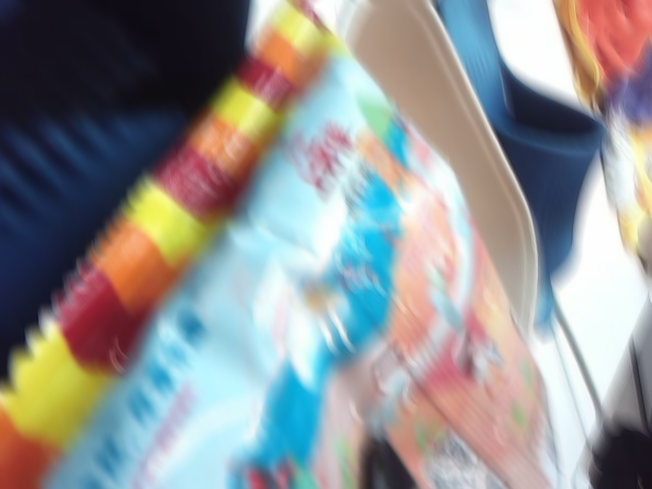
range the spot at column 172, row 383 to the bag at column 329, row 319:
0.030 m
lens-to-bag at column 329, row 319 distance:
0.090 m
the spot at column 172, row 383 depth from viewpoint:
0.073 m
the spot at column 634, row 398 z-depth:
3.818 m
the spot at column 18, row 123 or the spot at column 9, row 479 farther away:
the spot at column 18, row 123
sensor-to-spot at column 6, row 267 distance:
0.097 m
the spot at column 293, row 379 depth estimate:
0.081 m
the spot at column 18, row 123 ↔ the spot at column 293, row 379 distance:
0.075 m
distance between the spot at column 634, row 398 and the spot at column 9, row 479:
4.602 m
